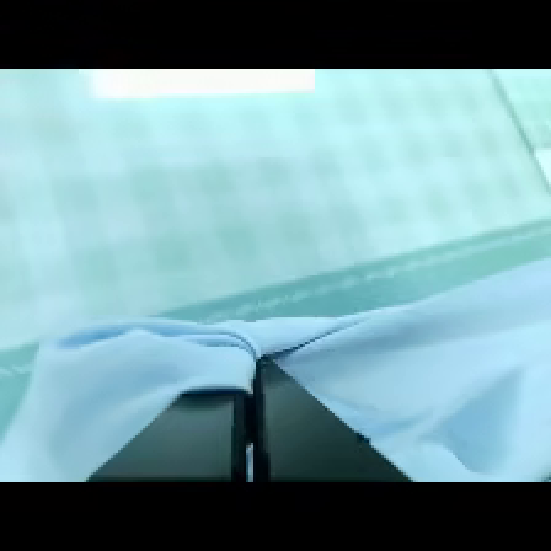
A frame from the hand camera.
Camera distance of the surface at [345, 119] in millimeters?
704
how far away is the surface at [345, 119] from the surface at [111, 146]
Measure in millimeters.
286
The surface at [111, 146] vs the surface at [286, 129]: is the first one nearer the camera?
Yes
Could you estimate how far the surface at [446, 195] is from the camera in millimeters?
727
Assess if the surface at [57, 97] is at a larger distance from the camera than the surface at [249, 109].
No
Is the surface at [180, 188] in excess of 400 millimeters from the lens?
Yes
